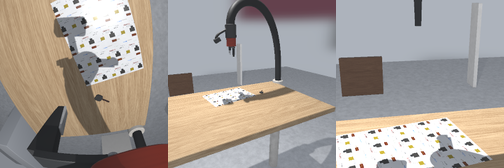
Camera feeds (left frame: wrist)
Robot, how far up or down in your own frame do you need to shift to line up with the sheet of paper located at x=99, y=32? up 3.7 cm
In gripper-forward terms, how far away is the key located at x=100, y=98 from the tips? roughly 26.7 cm
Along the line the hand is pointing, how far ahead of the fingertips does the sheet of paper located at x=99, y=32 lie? roughly 26.7 cm
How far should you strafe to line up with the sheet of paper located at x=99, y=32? left 0.6 cm
